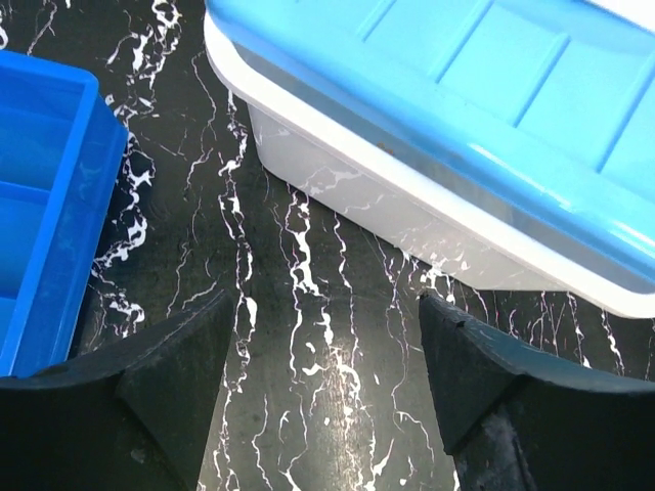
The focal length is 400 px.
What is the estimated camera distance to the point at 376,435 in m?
0.366

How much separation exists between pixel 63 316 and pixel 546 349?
1.459 ft

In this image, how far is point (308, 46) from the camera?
0.171m

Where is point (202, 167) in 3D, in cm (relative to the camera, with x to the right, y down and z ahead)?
(-12.1, -7.8, 37.8)

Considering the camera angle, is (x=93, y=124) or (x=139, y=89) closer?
(x=93, y=124)

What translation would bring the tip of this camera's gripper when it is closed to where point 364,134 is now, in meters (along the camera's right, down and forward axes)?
(0.021, -0.080, 0.061)

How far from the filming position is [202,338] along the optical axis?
0.373 ft

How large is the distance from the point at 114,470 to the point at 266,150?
0.286 metres

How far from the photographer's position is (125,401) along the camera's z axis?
7.2 centimetres

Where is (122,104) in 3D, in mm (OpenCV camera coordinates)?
(-196, -137, 375)

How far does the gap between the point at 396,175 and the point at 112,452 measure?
0.182 metres

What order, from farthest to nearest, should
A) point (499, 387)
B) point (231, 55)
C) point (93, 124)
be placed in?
1. point (93, 124)
2. point (231, 55)
3. point (499, 387)

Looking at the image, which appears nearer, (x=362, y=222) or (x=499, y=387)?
(x=499, y=387)

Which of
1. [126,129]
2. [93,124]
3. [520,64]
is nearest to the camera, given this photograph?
[520,64]

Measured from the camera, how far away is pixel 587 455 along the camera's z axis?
5.7cm

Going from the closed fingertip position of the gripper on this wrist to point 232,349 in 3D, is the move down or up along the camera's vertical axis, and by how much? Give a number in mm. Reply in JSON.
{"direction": "down", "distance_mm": 71}

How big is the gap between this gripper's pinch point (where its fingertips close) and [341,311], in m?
0.233

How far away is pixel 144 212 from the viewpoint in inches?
14.32

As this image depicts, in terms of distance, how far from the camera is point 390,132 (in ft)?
0.617

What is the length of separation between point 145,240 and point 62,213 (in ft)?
0.284

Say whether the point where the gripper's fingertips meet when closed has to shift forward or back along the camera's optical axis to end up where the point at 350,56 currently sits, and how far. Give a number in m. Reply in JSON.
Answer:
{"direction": "forward", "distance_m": 0.023}

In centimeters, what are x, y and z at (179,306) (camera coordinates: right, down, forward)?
(-13.4, 5.1, 35.6)

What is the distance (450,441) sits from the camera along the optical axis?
0.364ft

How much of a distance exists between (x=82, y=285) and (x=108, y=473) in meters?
0.313

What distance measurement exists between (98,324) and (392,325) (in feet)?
0.866

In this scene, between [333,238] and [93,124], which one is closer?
[93,124]

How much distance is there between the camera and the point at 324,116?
21.4 cm
